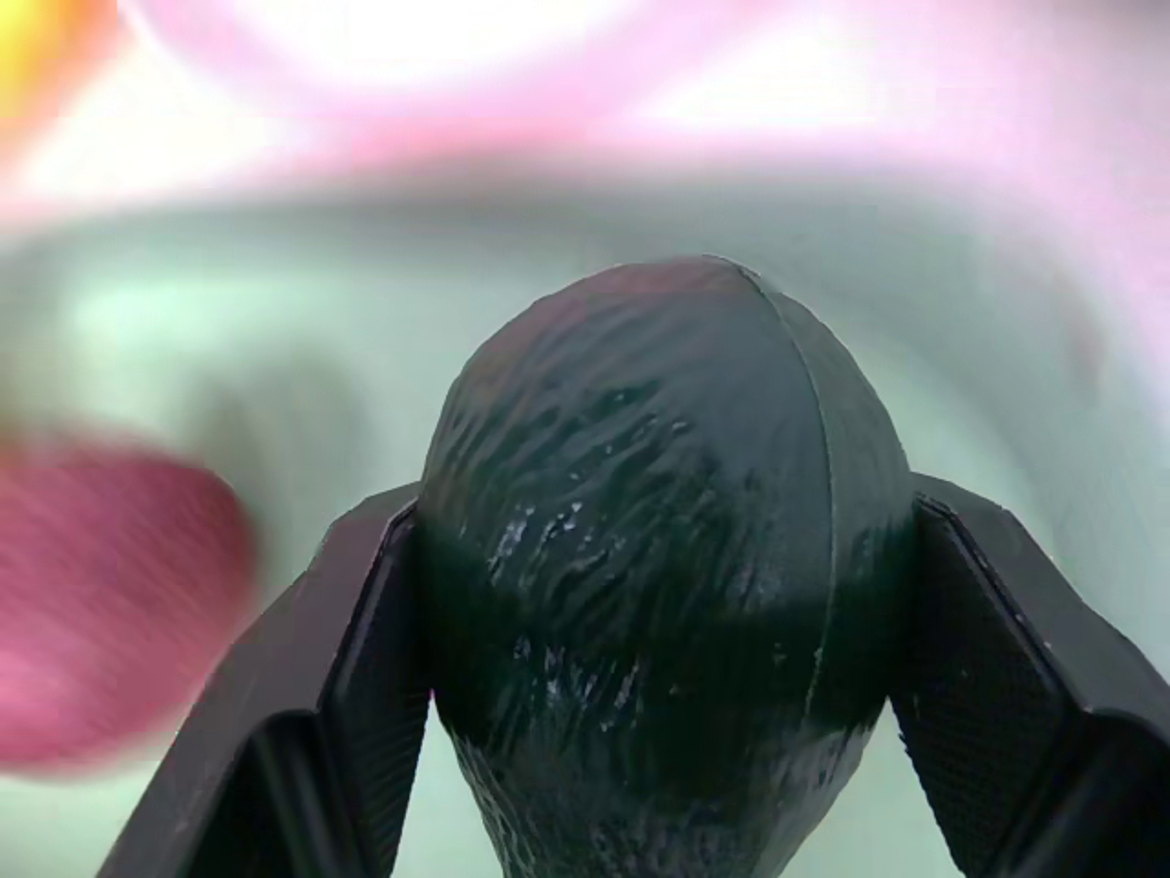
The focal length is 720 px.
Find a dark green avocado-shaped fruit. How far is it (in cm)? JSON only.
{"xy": [664, 531], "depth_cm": 6.3}
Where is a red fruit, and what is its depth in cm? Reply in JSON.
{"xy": [128, 558], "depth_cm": 11.7}
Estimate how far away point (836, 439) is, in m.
0.068
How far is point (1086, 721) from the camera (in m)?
0.057
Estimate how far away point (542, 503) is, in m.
0.066
